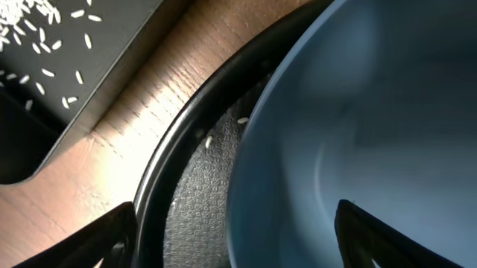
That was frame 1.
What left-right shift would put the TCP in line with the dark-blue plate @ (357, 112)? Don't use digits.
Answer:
right by six centimetres
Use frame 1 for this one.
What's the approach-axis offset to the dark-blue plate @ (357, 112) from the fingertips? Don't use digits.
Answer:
three centimetres
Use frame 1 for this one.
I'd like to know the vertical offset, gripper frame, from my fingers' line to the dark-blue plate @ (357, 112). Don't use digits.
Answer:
up by three centimetres
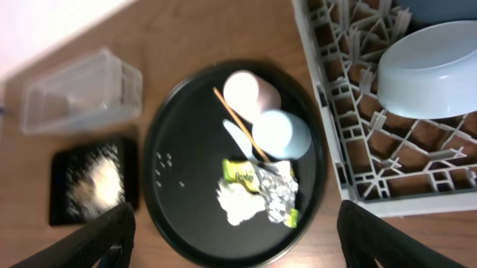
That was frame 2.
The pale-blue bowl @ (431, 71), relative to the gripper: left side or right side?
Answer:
right
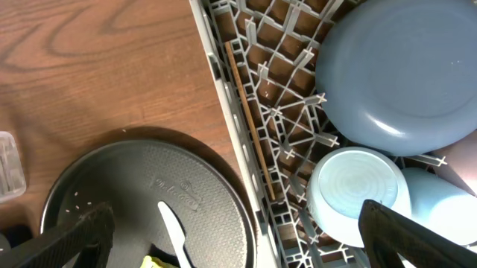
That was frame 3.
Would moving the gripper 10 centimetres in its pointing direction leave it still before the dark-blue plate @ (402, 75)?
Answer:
yes
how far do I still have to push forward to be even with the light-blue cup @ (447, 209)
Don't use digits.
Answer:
thirteen centimetres
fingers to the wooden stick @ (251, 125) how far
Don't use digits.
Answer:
twenty-six centimetres
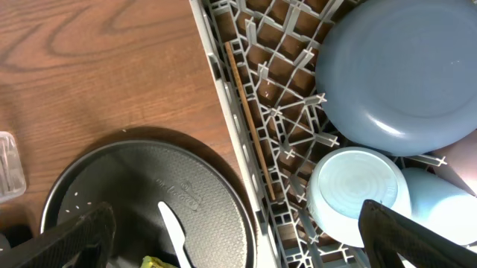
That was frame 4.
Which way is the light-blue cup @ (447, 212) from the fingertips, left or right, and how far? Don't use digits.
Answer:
right by twenty-three centimetres
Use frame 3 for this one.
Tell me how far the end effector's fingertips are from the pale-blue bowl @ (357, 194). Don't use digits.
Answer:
twenty-two centimetres
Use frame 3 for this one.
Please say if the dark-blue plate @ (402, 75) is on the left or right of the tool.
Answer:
right
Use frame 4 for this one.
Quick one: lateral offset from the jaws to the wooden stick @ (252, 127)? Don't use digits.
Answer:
right by two centimetres
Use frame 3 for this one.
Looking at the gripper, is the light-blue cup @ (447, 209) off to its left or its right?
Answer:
right
